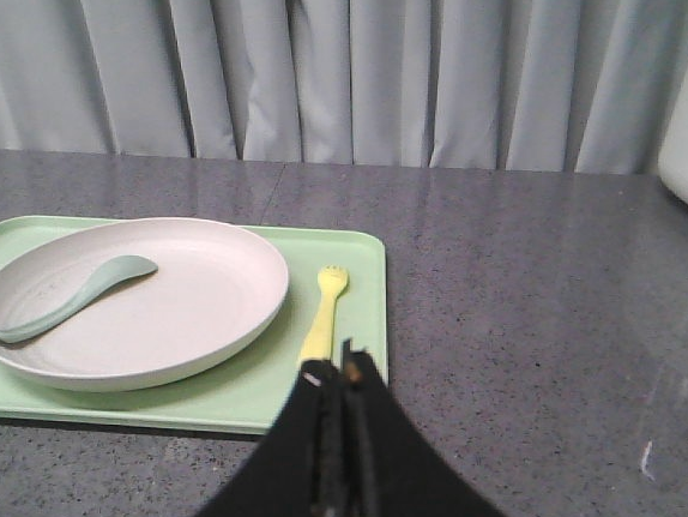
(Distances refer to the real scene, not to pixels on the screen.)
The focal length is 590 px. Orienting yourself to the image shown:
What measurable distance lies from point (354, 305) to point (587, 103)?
0.457 m

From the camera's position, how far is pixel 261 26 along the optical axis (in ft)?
2.313

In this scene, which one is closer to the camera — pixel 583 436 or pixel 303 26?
pixel 583 436

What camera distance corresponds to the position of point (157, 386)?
0.380m

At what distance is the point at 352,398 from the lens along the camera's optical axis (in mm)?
95

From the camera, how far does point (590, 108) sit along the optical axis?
0.741m

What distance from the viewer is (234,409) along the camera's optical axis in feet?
1.199

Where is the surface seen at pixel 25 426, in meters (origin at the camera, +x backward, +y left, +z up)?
(-0.350, 0.188, -0.099)

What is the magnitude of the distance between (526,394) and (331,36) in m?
0.492

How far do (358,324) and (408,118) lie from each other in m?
0.393

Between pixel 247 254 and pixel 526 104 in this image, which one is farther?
pixel 526 104

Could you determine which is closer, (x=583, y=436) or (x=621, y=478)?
(x=621, y=478)

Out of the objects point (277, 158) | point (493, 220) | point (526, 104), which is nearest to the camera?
point (493, 220)

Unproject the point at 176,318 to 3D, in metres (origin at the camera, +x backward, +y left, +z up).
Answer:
(-0.444, 0.126, -0.045)

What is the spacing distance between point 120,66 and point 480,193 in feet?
1.552

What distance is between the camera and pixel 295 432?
8.5 centimetres

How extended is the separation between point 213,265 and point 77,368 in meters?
0.152

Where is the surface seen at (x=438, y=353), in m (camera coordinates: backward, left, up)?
(-0.426, -0.067, -0.067)

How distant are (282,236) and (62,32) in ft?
1.371

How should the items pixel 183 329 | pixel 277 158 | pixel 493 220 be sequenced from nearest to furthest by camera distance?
pixel 183 329
pixel 493 220
pixel 277 158

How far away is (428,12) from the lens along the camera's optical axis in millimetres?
691

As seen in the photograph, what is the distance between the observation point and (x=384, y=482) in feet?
0.240

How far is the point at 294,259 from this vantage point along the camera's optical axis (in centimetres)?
53.5
